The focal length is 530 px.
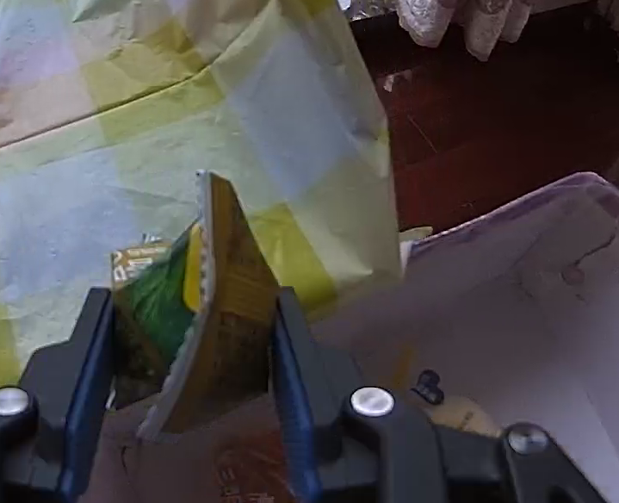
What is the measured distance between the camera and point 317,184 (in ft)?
0.674

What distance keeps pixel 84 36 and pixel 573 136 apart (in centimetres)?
127.0

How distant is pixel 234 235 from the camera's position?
10.0 centimetres

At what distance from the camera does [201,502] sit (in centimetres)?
23.5

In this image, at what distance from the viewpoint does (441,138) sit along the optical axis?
110.8 centimetres

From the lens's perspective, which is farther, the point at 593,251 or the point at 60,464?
the point at 593,251

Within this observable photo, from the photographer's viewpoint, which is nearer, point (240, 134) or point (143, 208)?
point (143, 208)

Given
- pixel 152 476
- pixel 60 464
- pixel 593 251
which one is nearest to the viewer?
pixel 60 464

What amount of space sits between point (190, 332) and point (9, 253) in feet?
0.422

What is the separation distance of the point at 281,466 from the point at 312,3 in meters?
0.208

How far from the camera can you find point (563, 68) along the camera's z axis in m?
1.325

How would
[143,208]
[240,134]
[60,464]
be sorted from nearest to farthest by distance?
[60,464] < [143,208] < [240,134]

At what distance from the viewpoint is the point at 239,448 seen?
0.813 feet

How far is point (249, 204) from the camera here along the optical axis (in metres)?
0.205

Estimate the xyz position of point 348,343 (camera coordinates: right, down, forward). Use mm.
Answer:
(22, 51, 292)

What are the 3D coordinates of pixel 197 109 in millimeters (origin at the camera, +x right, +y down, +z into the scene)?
(-48, -62, 222)

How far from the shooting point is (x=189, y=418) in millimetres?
97

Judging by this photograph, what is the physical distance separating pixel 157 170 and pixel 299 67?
0.234 feet

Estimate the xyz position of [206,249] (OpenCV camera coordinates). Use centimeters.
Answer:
(-1.8, 0.0, 9.4)

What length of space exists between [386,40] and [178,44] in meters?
1.053

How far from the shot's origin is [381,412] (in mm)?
84

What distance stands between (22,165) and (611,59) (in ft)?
5.622

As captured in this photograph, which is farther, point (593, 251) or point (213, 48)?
point (593, 251)
